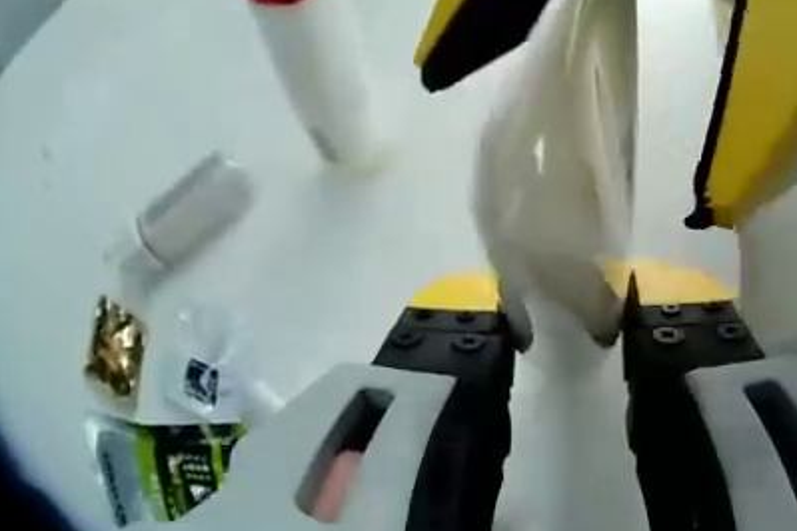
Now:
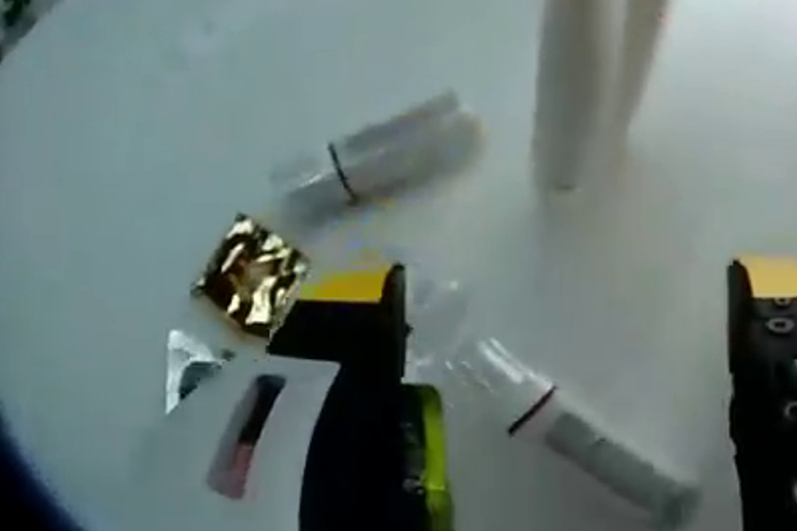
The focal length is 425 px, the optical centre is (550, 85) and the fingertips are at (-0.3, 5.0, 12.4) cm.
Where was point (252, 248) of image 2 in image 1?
[112, 324]
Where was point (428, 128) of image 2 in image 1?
[203, 189]
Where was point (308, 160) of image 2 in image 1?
[125, 236]
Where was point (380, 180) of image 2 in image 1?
[178, 243]
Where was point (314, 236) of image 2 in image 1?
[147, 303]
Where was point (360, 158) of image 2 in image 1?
[157, 228]
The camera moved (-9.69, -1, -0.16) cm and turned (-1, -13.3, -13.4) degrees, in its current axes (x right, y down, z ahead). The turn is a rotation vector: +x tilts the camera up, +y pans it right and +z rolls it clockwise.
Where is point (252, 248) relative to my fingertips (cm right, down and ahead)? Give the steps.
Match in image 1: (112, 324)
Lens distortion: too large to triangulate
Depth by eye ≈ 17.9 cm
Right of the camera ≈ -16.5 cm
Down from the camera ≈ 9.0 cm
Offset = (right, down, depth) - fingertips = (-16.5, 9.0, 17.9) - (-0.3, 5.0, 12.4) = (-16.2, 4.0, 5.5) cm
Between the fingers? no
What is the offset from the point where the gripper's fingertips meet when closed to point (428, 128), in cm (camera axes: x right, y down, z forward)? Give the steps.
Match in image 1: (203, 189)
Lens distortion: too large to triangulate
Depth by eye ≈ 22.0 cm
Right of the camera ≈ -6.5 cm
Down from the camera ≈ 2.3 cm
Offset = (right, down, depth) - fingertips = (-6.5, 2.3, 22.0) - (-0.3, 5.0, 12.4) = (-6.2, -2.7, 9.6) cm
Between the fingers? no
